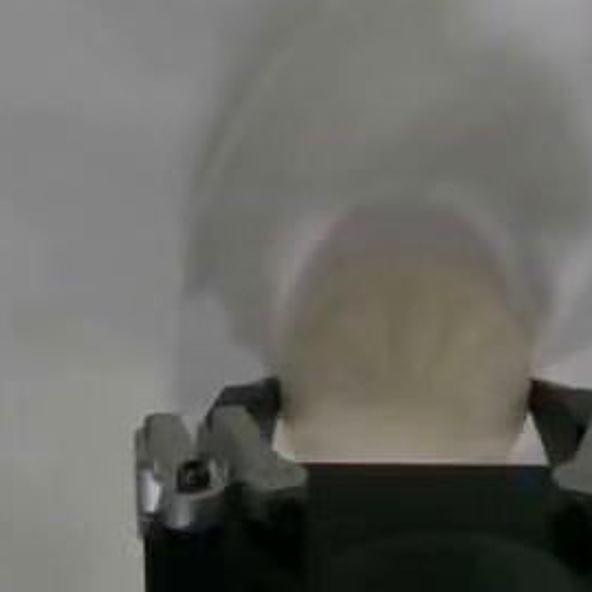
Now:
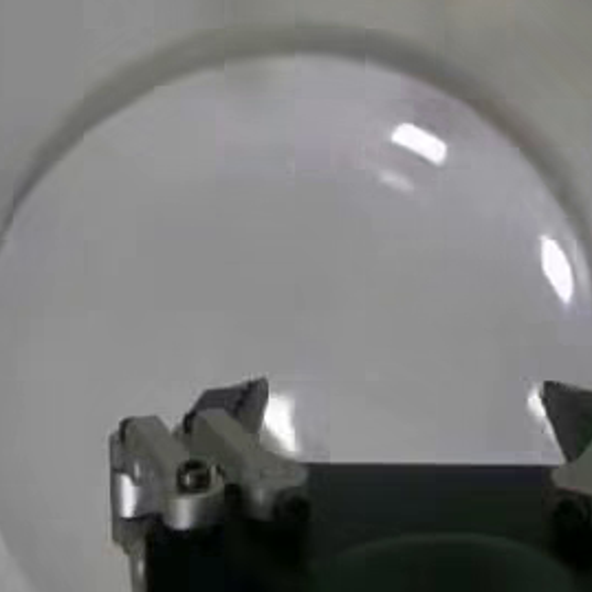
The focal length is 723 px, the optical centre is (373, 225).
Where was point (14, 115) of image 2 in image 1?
[198, 26]
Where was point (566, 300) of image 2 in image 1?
out of view
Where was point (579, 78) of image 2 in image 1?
out of view
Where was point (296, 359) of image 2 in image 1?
out of view
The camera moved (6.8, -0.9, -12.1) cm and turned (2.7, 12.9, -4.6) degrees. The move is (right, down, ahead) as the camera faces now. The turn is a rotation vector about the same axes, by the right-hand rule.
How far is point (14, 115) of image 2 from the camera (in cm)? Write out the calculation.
In image 1: (198, 26)
Lens distortion: small
Corrected for the turn = (198, 26) rotated by (-2.7, -12.9, 4.6) degrees = (33, 26)
Disparity in y = 26 - 115 = -89 px
Pixels from centre = 26 - 225 = -199 px
Depth = (focal length * move down - pixels from centre * move ahead) / disparity = (723 * (-0.9) - (-199) * (-12.1)) / (-89) = (-650.7 - 2407.9) / (-89) = -3058.6 / (-89) = 34.4 cm
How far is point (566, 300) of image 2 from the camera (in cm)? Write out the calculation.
In image 1: out of view, so can't triangulate
Estimated depth: about 39.3 cm
